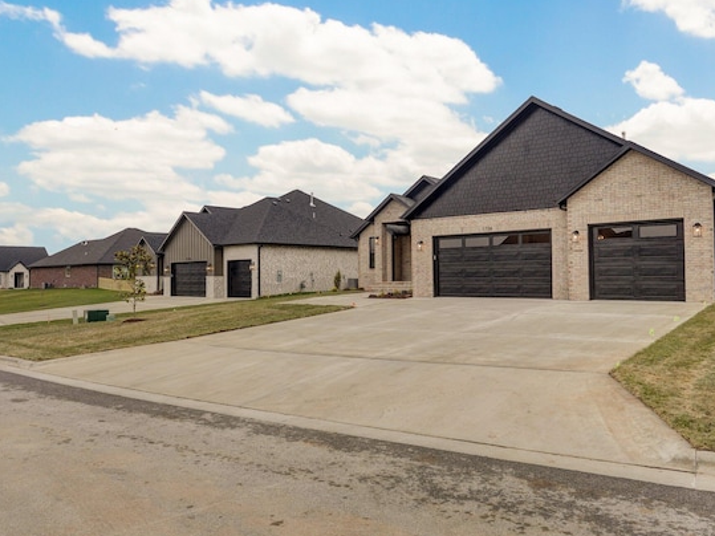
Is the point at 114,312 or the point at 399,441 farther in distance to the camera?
the point at 114,312

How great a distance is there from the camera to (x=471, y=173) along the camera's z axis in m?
24.1

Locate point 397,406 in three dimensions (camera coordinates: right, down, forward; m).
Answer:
(0.56, 1.95, 7.62)

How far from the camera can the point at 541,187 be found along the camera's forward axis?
21899 mm

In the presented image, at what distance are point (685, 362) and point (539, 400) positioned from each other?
3.39m

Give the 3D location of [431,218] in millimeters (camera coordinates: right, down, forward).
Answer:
(3432, -2293, 24814)

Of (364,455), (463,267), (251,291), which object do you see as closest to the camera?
(364,455)

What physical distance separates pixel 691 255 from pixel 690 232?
757 mm

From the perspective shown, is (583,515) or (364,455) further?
(364,455)

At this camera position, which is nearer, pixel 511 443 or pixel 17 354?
pixel 511 443

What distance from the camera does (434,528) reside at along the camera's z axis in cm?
399

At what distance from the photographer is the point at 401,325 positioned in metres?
15.6

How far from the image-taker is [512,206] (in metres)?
22.4

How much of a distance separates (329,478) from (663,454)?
11.1 ft

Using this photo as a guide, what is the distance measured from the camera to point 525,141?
2280 cm

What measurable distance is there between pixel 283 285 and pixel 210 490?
99.1 feet

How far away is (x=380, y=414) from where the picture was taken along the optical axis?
7347 millimetres

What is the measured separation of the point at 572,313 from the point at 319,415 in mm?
11094

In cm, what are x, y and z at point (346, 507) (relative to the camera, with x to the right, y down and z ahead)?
(-8, 194, 443)

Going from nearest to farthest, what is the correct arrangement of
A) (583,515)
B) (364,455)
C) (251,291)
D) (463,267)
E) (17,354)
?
(583,515) → (364,455) → (17,354) → (463,267) → (251,291)

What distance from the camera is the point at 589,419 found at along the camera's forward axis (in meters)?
6.54

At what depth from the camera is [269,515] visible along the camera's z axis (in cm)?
433

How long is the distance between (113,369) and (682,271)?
17514 millimetres
